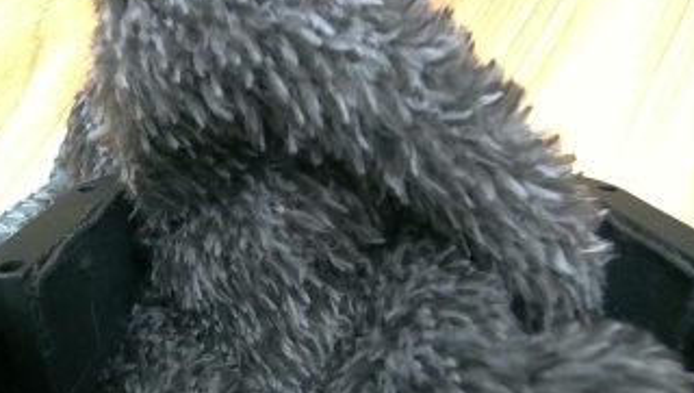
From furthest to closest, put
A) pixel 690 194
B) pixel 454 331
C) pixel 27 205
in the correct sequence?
pixel 690 194 → pixel 27 205 → pixel 454 331

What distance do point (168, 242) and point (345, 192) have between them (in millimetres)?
31

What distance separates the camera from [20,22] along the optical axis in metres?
0.12

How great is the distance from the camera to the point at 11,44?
0.395ft

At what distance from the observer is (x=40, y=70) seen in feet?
0.39

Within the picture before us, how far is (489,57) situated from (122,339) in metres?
0.11

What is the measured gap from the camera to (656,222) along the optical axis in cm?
7.2

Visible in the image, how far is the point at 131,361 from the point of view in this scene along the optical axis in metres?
0.07

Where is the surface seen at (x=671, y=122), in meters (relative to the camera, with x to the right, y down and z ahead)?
(0.080, -0.018, 0.124)

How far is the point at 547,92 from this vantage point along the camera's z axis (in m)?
0.13

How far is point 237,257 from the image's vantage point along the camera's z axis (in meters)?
0.07

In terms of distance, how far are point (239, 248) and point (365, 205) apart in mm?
20

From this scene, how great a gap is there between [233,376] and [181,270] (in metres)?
0.02

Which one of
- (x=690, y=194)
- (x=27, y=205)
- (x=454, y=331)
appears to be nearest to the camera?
(x=454, y=331)

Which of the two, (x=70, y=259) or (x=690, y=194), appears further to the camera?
(x=690, y=194)

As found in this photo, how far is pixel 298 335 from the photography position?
6.9cm

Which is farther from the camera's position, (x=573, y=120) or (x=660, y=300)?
(x=573, y=120)

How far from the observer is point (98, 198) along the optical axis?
0.239 feet

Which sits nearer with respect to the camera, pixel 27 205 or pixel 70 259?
pixel 70 259

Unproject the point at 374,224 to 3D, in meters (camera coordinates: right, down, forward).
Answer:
(0.004, 0.004, 0.067)

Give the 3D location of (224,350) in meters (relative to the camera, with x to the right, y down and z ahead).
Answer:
(-0.019, 0.024, 0.072)
